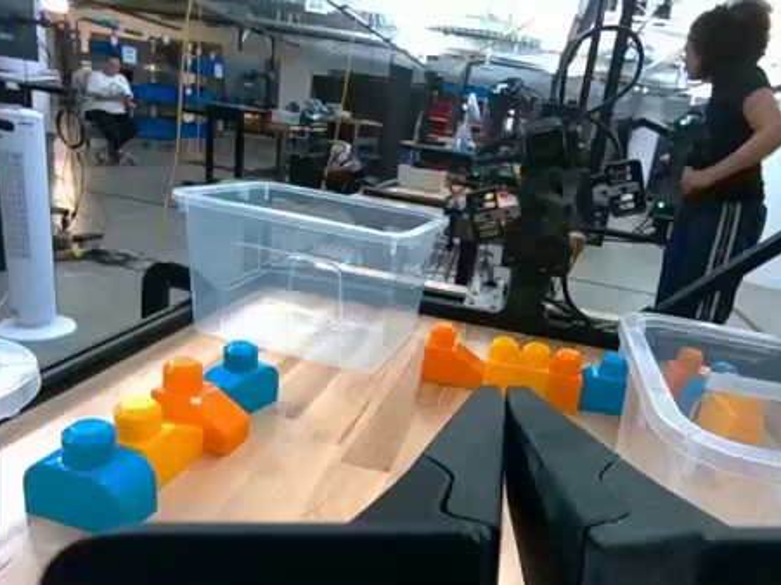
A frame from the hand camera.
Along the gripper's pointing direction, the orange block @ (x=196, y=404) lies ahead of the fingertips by twenty-five centimetres.
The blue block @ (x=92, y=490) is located thirty centimetres from the end effector's fingertips.
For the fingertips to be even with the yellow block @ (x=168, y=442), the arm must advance twenty-one centimetres.
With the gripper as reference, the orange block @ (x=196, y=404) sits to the left.
